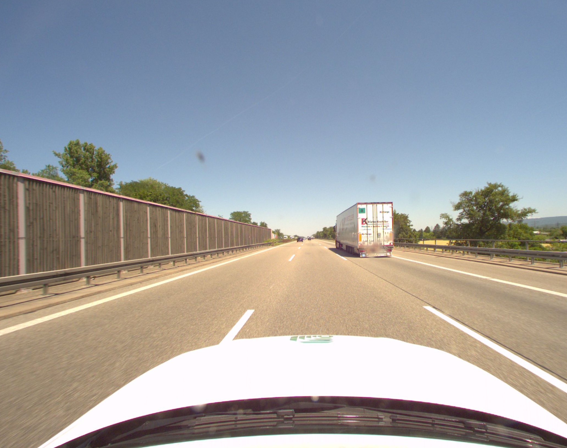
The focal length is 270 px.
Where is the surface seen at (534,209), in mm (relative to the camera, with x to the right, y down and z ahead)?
(47199, -2804, 45727)

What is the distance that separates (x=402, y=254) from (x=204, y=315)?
18.6 metres

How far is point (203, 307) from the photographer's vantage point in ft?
20.0

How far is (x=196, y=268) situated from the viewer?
14.2 m

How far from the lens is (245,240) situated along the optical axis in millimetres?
35146

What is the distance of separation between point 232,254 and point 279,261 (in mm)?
7766

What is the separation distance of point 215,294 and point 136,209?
8.22m

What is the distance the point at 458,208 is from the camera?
57.8m

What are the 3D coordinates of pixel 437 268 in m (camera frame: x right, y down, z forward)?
(7.12, 2.03, 11.52)

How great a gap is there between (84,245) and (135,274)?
2.08 m

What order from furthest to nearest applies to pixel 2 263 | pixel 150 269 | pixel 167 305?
pixel 150 269 > pixel 2 263 > pixel 167 305

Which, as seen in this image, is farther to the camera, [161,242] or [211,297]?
[161,242]

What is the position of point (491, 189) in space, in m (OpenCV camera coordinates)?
(41.41, -6.67, 49.21)

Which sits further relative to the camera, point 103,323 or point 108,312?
point 108,312

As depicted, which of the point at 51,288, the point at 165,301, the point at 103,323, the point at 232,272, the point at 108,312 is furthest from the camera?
the point at 232,272

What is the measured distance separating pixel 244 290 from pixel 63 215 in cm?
677

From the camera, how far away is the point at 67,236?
9.71 m

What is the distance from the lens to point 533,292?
6.31m

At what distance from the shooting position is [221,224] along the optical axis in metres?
25.8

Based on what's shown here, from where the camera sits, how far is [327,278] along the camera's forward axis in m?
9.59

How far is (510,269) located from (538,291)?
15.7ft

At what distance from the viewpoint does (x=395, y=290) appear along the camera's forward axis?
700cm

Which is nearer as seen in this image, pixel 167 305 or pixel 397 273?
pixel 167 305
